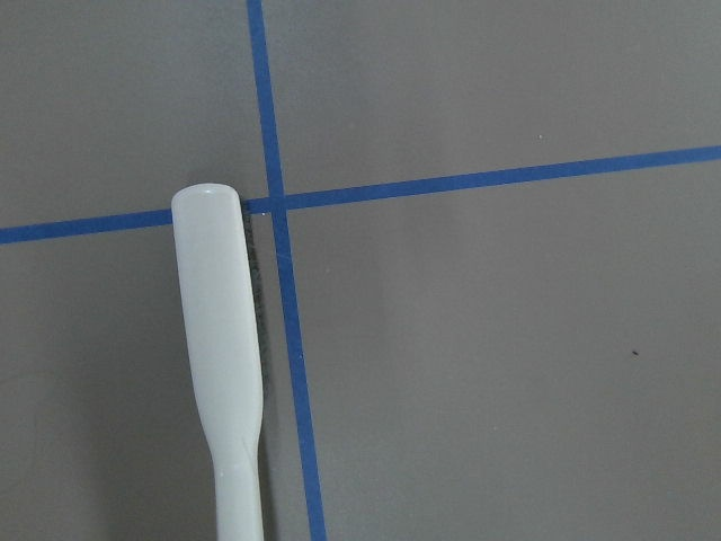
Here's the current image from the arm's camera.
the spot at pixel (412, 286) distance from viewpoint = 35.1 centimetres
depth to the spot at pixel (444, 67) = 35.9 centimetres
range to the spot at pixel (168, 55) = 34.4 centimetres
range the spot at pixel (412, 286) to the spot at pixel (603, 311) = 13.4 centimetres
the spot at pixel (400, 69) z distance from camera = 35.6 centimetres
